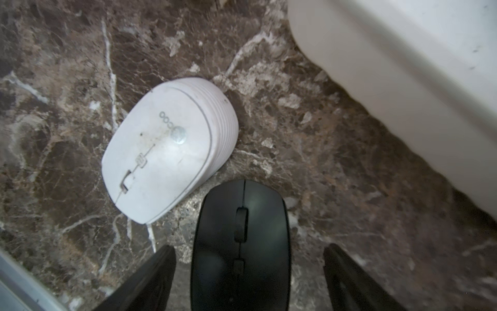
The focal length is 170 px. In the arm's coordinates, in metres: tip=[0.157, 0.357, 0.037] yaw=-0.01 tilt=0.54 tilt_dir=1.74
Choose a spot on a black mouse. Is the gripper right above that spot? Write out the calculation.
Black mouse: at (240, 258)
Spot straight below the gripper: (247, 255)
Error right in the picture ≈ -0.003 m
Error up in the picture ≈ -0.001 m
Picture right, in the arm's axes = (cos(yaw), sin(yaw)) = (cos(-0.01), sin(-0.01)) = (1.000, -0.010)
Picture up, in the arm's axes = (-sin(yaw), cos(yaw)) = (0.010, 1.000)
Move = error right × picture right + error up × picture up = -0.003 × (1.000, -0.010) + (-0.001) × (0.010, 1.000) = (-0.003, -0.001) m
Target = tip + move = (0.157, 0.357) + (-0.003, -0.001) = (0.154, 0.356) m
Length of the move = √((-0.003)² + (-0.001)²) = 0.003 m
Lined up (within 0.02 m)? 0.003 < 0.02, so yes
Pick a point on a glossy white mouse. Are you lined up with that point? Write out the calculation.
Glossy white mouse: at (173, 141)
Spot straight below the gripper: (247, 255)
Error right in the picture ≈ -0.041 m
Error up in the picture ≈ 0.058 m
Picture right, in the arm's axes = (cos(yaw), sin(yaw)) = (cos(-0.01), sin(-0.01)) = (1.000, -0.010)
Picture up, in the arm's axes = (-sin(yaw), cos(yaw)) = (0.010, 1.000)
Move = error right × picture right + error up × picture up = -0.041 × (1.000, -0.010) + 0.058 × (0.010, 1.000) = (-0.040, 0.058) m
Target = tip + move = (0.157, 0.357) + (-0.040, 0.058) = (0.117, 0.415) m
Length of the move = √((-0.040)² + 0.058²) = 0.070 m
Lined up (within 0.02 m)? 0.070 ≥ 0.02, so no
